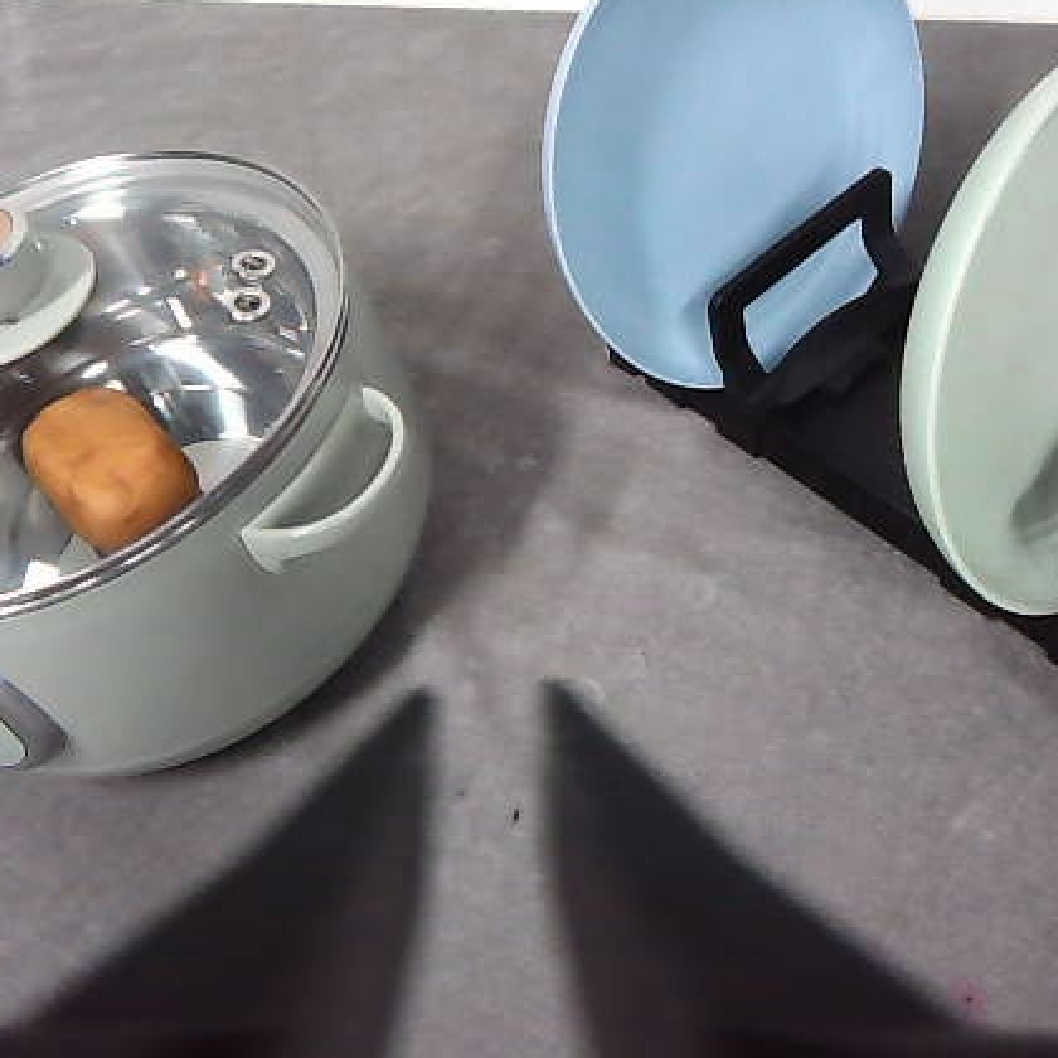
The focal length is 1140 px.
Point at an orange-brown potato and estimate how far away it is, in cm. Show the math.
Pixel: (96, 452)
Edges: (53, 505), (158, 422)
Apparent span = sqrt((158 - 53)^2 + (505 - 422)^2) = 134 px
Actual span ≈ 5.3 cm
Distance = focal length * actual span / apparent span = 1140 * 5.3 / 134 = 45.1 cm
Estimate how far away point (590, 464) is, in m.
0.524
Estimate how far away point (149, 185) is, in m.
0.497
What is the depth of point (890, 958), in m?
0.369
